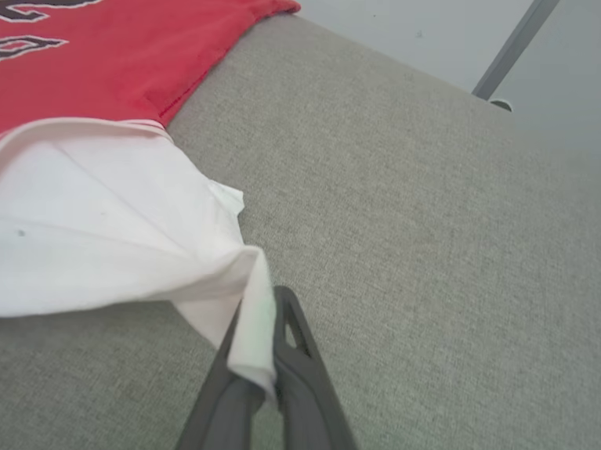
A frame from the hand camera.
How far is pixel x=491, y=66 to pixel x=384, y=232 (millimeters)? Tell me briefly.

Roughly 431 mm.

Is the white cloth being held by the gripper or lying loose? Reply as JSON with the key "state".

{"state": "held"}

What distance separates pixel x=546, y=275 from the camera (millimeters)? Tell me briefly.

237 mm or so.

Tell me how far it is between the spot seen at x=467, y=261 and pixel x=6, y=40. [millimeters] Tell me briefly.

It comes to 294 mm.

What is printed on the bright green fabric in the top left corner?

The fabric is red, not green; it has black markings with white outlines.

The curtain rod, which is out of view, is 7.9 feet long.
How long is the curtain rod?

7.9 feet

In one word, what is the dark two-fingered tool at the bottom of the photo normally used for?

Gripping

